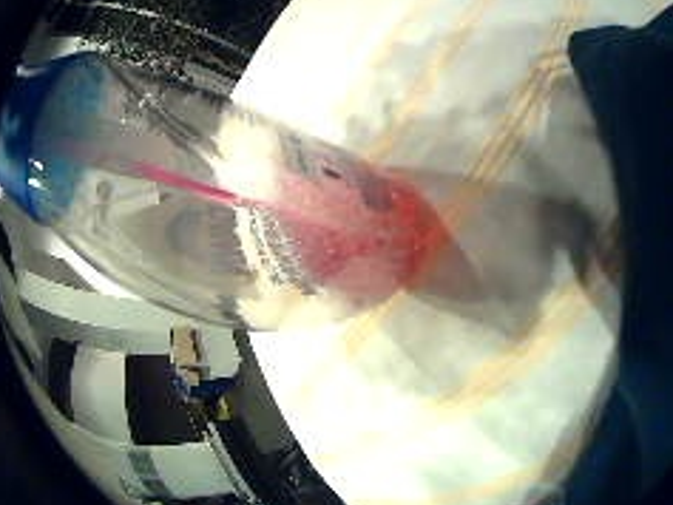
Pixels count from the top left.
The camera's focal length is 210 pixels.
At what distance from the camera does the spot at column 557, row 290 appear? roughly 5 cm
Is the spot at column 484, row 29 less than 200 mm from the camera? yes
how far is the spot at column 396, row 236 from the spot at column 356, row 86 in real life roughly 15 cm
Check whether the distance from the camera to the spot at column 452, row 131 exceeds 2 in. yes
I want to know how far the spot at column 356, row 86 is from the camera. roughly 14 cm
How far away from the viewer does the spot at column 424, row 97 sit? roughly 10 cm
